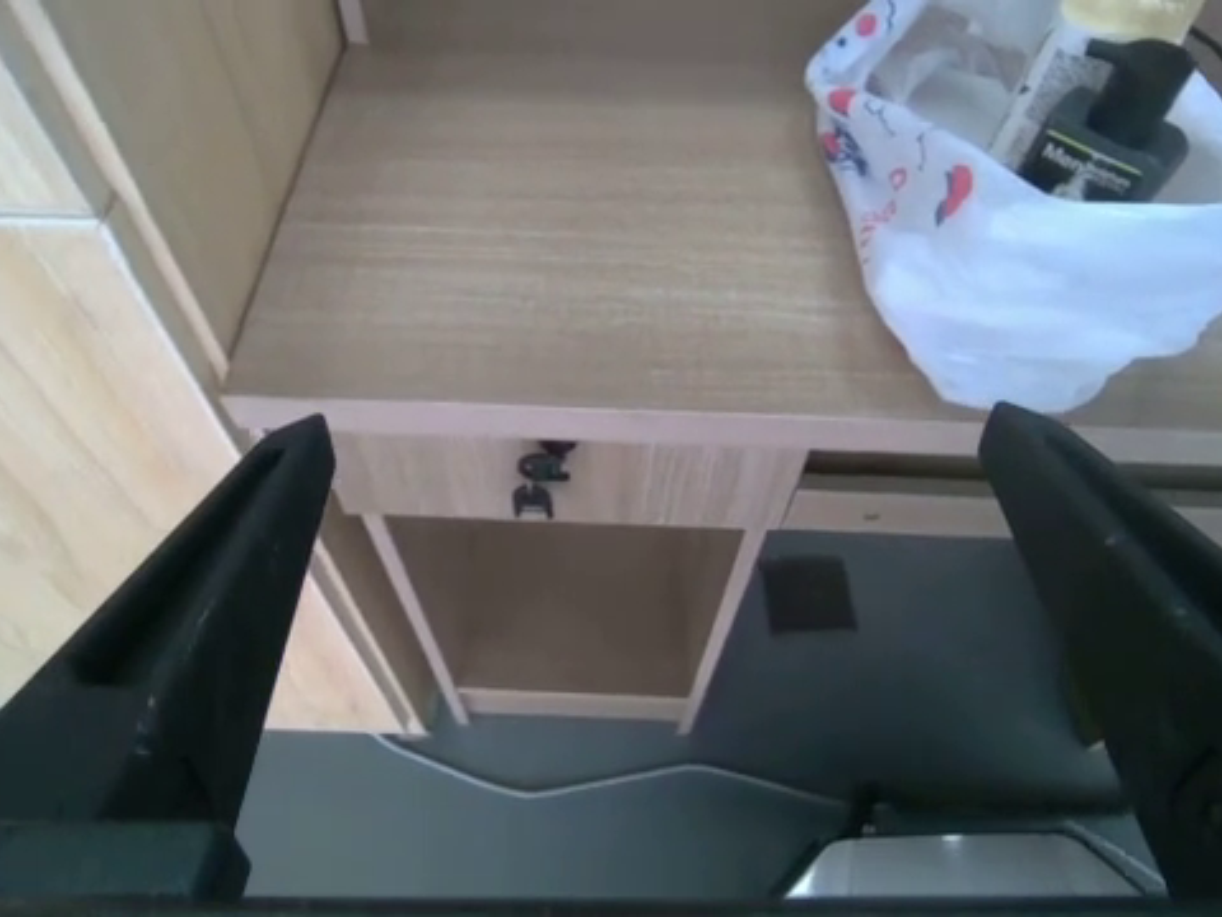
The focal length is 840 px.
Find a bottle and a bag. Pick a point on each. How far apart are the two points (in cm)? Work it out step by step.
Bottle: pixel (1111, 151), depth ≈ 39.3 cm
Bag: pixel (1037, 289), depth ≈ 36.2 cm
Offset in the image plane ≈ 9.0 cm
Depth offset = 39.3 - 36.2 = 3.1 cm
Distance = √(offset in the image plane² + depth offset²) = √(9.0² + 3.1²) = 9.5 cm
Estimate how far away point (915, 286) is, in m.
0.396
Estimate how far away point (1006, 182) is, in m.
0.348
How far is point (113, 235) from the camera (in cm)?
34.5
